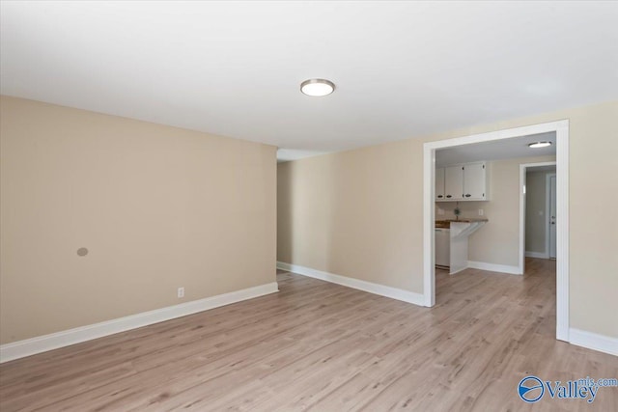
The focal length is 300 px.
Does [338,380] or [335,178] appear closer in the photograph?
[338,380]

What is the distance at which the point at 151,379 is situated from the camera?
2.31 meters

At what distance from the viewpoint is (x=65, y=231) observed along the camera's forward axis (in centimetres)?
288

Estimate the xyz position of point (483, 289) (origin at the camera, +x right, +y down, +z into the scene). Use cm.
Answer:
(279, 134, 472)

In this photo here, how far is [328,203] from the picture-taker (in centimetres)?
539

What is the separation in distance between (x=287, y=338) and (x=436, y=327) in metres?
1.67

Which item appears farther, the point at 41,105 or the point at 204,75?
the point at 41,105

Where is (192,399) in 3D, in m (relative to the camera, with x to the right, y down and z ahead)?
(-0.81, 1.36, 2.06)

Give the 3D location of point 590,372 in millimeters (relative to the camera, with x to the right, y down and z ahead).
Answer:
(2263, 1343, 2373)

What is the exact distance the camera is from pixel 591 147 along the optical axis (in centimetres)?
280

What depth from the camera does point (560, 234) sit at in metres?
2.96

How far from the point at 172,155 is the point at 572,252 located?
444 centimetres

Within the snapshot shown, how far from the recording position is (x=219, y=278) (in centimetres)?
405

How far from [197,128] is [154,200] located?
1030mm

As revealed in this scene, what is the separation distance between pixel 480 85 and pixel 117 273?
3933 millimetres

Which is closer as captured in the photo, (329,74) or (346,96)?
(329,74)

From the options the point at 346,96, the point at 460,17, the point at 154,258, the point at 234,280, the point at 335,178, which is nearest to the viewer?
the point at 460,17

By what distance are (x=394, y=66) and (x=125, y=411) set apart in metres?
2.96

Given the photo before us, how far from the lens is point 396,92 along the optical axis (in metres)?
2.51

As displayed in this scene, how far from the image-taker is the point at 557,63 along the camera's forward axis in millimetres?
2020

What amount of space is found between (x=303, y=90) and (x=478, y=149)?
3.78 meters

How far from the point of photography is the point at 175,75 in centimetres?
222

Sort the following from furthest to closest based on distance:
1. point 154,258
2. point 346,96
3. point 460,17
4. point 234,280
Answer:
point 234,280, point 154,258, point 346,96, point 460,17
